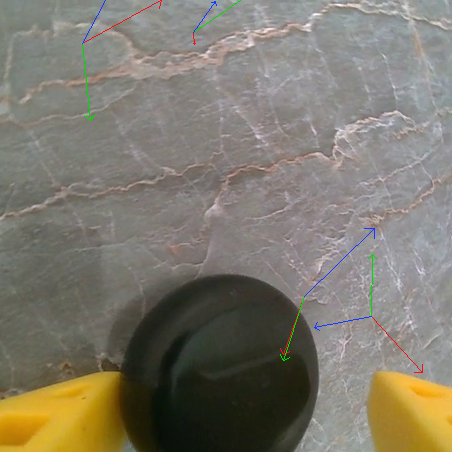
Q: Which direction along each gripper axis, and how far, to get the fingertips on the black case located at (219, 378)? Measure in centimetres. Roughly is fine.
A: 1 centimeter left; 1 centimeter up; 1 centimeter back
